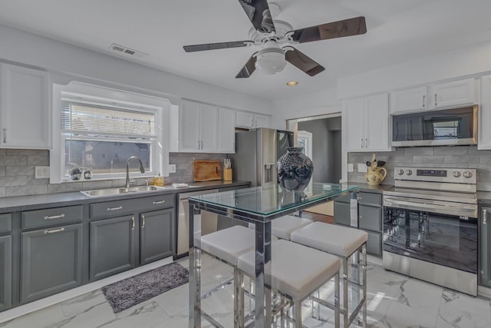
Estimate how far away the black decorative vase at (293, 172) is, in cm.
165.3
